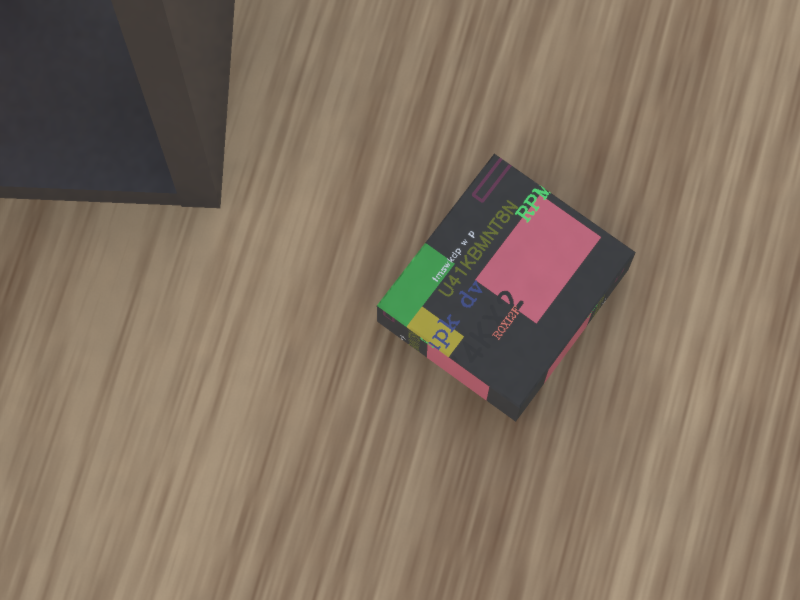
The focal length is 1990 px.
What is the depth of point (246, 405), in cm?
82.2
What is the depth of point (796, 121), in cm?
85.5
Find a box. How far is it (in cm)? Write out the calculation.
Position in the image: (504, 286)
Endpoints: (442, 368), (565, 203)
Apparent size = sqrt((565 - 442)^2 + (368 - 203)^2) = 206 px
Actual size ≈ 8.4 cm
Distance from the camera = focal length * actual size / apparent size = 1990 * 8.4 / 206 = 81.1 cm
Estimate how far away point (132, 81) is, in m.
0.84
